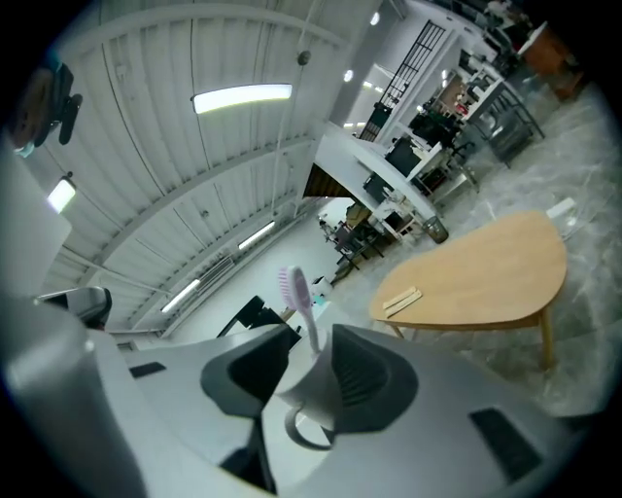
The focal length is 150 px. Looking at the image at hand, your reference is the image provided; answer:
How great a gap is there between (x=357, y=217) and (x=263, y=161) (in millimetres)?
2362

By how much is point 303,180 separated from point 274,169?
1.224 metres

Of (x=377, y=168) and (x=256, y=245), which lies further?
(x=256, y=245)

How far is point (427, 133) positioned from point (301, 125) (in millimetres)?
2393

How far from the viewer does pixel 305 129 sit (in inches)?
99.53

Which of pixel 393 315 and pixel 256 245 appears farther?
pixel 256 245

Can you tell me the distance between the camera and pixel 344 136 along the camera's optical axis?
2.230 metres

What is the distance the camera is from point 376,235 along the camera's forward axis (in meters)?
3.197

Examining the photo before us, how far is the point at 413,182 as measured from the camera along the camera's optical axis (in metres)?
2.115

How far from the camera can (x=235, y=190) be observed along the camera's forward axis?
247.6 centimetres

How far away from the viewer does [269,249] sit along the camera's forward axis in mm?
4787

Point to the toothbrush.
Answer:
[294,289]

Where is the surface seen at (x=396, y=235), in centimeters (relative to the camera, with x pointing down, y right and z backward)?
(-26.4, 147.6, -239.2)

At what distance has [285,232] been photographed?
511.6cm

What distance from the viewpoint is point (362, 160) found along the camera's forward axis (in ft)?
7.596

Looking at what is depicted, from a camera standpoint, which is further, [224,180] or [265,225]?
[265,225]

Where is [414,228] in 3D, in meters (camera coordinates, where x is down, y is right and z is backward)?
(-0.359, 1.607, -2.036)

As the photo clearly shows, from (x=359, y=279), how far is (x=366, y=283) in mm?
529
